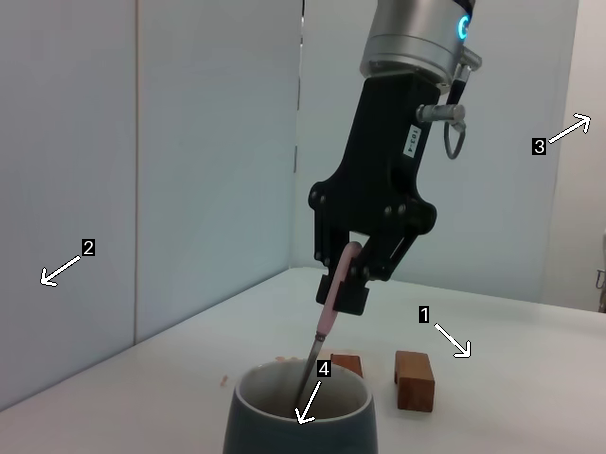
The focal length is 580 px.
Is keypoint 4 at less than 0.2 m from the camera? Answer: Nope.
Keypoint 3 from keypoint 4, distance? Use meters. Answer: About 2.382 m.
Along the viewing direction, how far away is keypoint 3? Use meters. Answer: About 2.308 m.
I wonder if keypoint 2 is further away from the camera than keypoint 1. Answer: Nope.
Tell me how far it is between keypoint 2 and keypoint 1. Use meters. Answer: About 0.435 m.
